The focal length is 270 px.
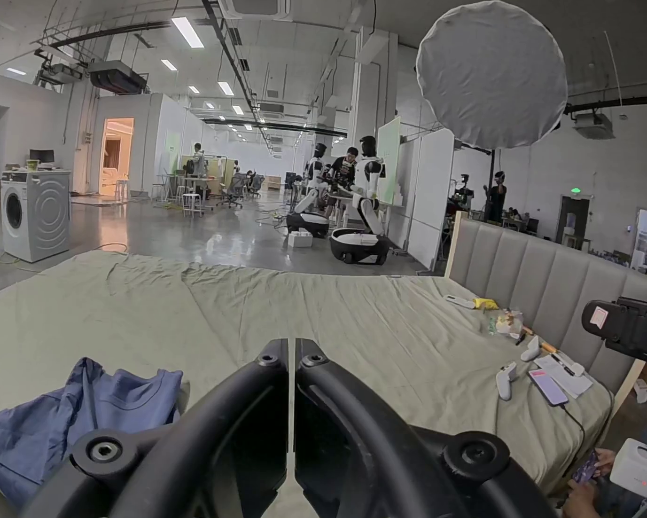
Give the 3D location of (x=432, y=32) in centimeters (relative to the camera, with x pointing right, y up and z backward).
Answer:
(58.9, 107.7, -92.8)

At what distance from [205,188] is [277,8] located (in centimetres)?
426.7

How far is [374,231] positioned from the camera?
333.3cm

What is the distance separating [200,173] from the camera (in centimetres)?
576.4

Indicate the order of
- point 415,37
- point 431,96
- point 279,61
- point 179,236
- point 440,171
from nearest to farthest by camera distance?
point 431,96, point 440,171, point 179,236, point 415,37, point 279,61

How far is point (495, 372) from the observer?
0.65 meters

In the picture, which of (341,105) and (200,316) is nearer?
(200,316)

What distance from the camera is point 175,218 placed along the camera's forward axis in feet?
14.51

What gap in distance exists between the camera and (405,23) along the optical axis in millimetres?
4362

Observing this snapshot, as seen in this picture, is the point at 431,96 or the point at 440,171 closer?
the point at 431,96

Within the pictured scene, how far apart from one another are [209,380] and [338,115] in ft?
25.86

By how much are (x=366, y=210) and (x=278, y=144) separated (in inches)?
190.63

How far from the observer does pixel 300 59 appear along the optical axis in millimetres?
6280

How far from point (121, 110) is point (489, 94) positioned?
7.98 m

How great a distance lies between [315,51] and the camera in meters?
6.00

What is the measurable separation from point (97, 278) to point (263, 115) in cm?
744.4

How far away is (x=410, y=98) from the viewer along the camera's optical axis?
593.3 cm

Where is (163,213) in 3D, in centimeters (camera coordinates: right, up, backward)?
(-321.5, 86.4, -467.8)

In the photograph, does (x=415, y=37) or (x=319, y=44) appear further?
(x=319, y=44)

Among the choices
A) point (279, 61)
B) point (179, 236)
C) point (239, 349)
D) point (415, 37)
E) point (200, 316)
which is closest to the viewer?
point (239, 349)

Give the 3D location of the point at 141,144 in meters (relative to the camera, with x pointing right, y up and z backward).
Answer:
(-4.729, 2.904, -5.417)

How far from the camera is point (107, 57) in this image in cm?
401.9

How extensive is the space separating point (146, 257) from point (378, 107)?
20.329ft
